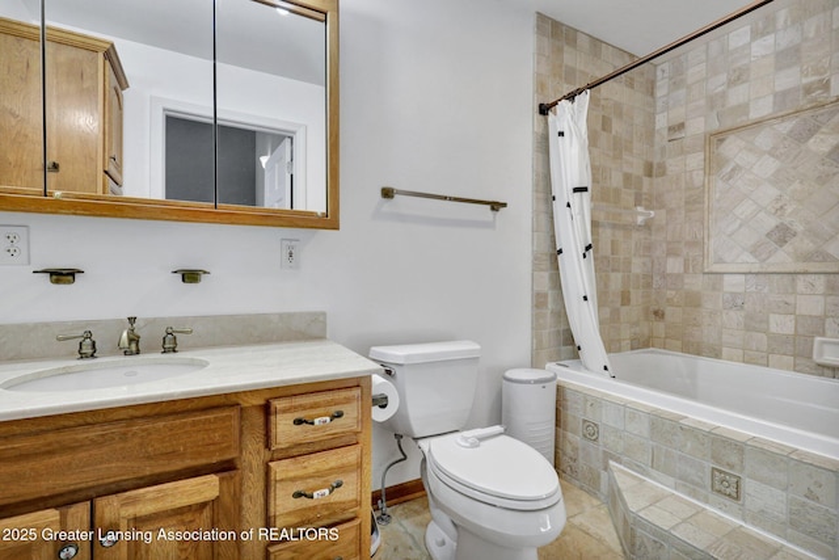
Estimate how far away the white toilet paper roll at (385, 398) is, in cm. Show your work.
Opposite edges: (381, 375), (381, 423)
True size ≈ 16.1 cm
Size in the image = 423 − 375 = 48 px
Focal length ≈ 420 px
Distance = focal length × true size / size in the image = 420 × 16.1 / 48 = 140.9 cm
